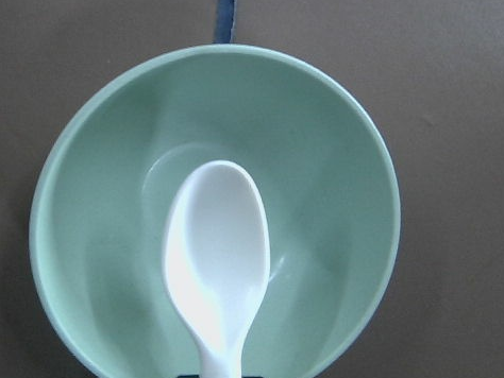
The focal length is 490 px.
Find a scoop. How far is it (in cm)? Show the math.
Position in the image: (217, 256)
Edges: (163, 277), (268, 277)
Size in pixels = 268 − 163 = 105 px
Physical size ≈ 3.5 cm
Depth = focal length × physical size ÷ size in pixels = 490 × 3.5 ÷ 105 = 16.3 cm
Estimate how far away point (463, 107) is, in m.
0.247
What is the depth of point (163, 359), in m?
0.207
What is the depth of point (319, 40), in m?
0.233
